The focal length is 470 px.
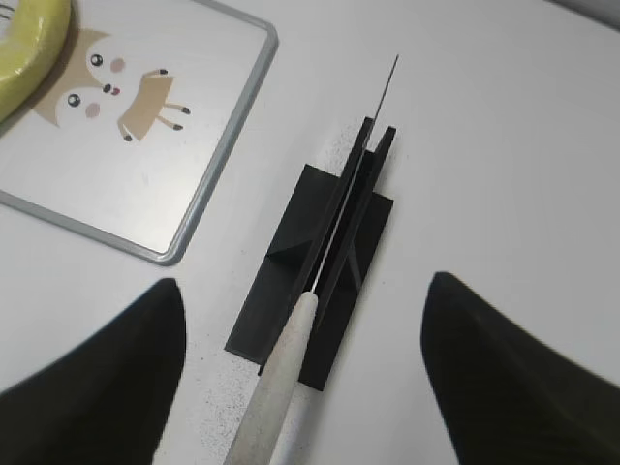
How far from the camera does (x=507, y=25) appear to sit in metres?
0.433

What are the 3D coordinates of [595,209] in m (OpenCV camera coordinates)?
(0.237, -0.004, 0.401)

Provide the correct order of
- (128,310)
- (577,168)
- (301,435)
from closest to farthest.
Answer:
1. (128,310)
2. (301,435)
3. (577,168)

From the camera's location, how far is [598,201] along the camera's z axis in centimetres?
40.3

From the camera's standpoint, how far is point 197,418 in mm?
340

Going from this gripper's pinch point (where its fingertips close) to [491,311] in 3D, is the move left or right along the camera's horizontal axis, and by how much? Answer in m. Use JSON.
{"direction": "right", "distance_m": 0.038}

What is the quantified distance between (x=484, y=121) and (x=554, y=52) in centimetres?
9.7

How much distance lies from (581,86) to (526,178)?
10.4 cm

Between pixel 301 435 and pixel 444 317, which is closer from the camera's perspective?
pixel 444 317

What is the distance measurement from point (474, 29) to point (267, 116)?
0.668 feet

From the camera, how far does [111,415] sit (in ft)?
0.253

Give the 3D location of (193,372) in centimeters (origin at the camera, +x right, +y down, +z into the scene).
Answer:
(-8.6, 11.5, 34.7)

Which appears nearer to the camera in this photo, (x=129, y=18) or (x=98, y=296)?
(x=98, y=296)

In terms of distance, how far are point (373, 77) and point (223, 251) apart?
0.642 feet

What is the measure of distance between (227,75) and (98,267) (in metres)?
0.183

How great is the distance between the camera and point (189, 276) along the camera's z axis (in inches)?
14.28

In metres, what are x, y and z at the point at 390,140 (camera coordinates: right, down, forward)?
(0.045, -0.042, 0.270)

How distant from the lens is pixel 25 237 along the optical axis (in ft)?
1.172

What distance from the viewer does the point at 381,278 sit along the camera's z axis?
0.374 m

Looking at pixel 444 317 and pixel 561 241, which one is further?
pixel 561 241

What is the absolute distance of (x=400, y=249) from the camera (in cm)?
38.1

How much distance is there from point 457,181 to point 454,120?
54 mm

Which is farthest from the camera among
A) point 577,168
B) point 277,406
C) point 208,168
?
point 577,168

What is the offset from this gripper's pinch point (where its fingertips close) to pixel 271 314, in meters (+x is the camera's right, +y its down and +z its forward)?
(-0.029, 0.049, 0.234)

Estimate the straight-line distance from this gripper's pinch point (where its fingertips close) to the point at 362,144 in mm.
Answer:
162

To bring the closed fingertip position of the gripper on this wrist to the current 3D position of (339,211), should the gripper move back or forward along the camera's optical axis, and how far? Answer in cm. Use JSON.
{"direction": "forward", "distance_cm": 13.4}

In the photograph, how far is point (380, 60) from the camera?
1.365ft
